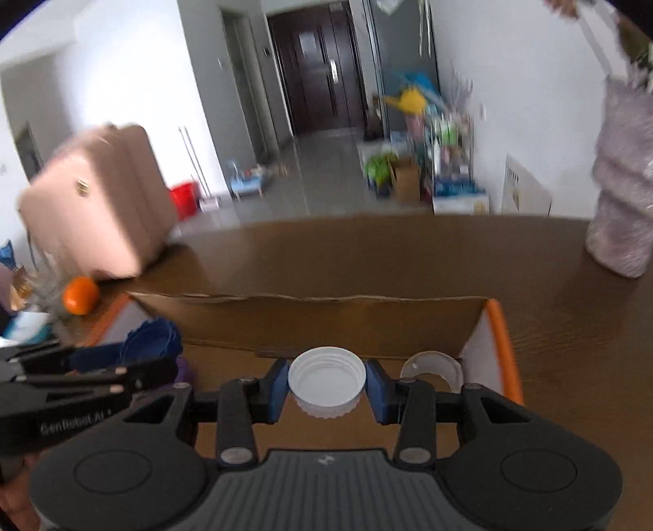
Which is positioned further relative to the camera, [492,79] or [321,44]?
[321,44]

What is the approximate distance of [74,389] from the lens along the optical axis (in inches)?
4.15

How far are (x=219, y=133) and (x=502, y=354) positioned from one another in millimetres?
2946

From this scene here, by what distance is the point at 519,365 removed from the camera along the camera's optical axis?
0.214m

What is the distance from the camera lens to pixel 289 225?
45.0 cm

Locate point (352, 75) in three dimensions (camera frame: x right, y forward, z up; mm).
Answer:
(358, 3494, 3114)

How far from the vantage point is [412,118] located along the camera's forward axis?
204.3 centimetres

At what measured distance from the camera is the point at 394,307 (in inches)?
8.03

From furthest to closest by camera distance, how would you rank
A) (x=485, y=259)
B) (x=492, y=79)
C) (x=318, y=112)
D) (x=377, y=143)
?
(x=318, y=112), (x=377, y=143), (x=492, y=79), (x=485, y=259)

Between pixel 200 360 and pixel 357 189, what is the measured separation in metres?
2.382

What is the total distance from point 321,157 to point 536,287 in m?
3.459

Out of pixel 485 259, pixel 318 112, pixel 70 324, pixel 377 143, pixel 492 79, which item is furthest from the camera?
pixel 318 112

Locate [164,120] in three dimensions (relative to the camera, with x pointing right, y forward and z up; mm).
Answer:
(-1473, 2120, 1576)

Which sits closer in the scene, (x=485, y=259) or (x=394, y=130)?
(x=485, y=259)

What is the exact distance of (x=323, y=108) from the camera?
12.757 ft

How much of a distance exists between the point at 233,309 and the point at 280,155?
3945 millimetres

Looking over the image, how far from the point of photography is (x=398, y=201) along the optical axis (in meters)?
2.059

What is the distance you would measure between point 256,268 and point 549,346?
0.344 m

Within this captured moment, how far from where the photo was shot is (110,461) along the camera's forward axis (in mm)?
44

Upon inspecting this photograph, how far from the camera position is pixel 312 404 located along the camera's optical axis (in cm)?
11.7

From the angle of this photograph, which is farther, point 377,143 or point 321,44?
point 321,44

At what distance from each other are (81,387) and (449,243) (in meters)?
0.385

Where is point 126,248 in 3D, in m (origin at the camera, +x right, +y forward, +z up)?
(-0.298, 0.375, 0.069)
